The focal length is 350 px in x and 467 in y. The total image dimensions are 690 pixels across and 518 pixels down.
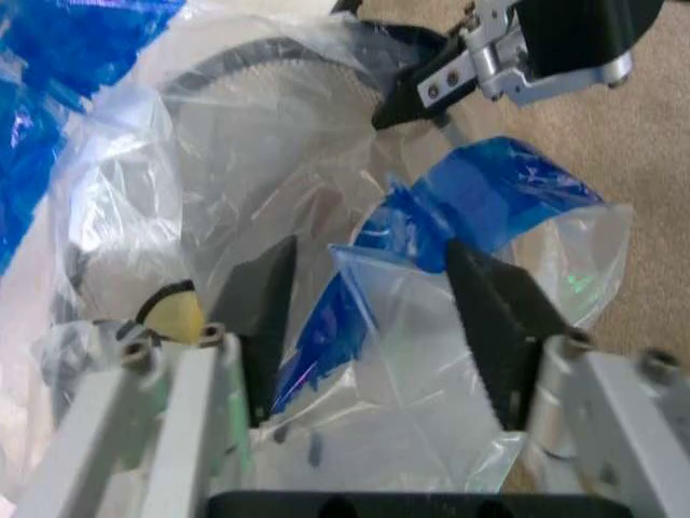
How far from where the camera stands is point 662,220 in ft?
1.55

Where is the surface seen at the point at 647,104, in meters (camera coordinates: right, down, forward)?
(0.464, -0.180, 0.531)

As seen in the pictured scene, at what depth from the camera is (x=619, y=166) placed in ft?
1.66

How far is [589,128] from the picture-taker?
532 mm

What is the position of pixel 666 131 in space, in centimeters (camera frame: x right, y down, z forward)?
(47.6, -14.4, 51.3)

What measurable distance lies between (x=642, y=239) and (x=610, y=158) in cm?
10.1

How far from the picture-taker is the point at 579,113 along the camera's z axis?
0.54 m

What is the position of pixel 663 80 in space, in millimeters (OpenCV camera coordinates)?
(494, -210, 538)

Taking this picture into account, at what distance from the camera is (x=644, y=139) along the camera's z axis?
514 millimetres

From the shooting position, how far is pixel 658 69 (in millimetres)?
544

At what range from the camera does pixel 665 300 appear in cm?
44.0

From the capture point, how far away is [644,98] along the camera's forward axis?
21.03 inches

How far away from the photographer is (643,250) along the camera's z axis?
46.2 centimetres
